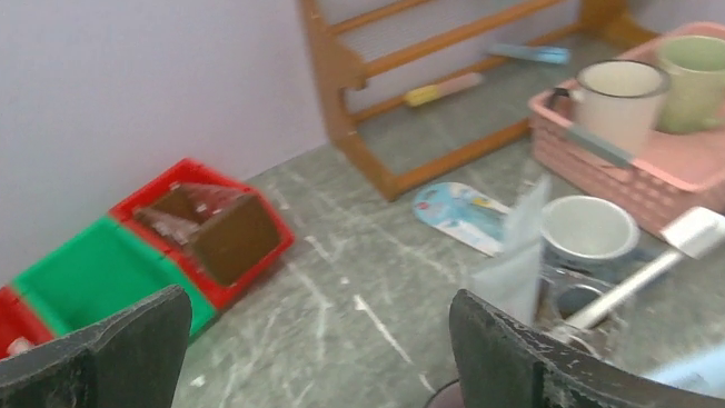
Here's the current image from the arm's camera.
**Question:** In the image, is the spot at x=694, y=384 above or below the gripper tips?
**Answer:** below

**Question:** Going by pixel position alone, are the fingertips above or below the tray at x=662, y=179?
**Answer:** below

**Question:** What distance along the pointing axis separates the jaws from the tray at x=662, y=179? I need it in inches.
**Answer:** 9.5 inches

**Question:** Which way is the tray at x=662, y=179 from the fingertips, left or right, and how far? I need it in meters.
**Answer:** 0.300 meters to the right

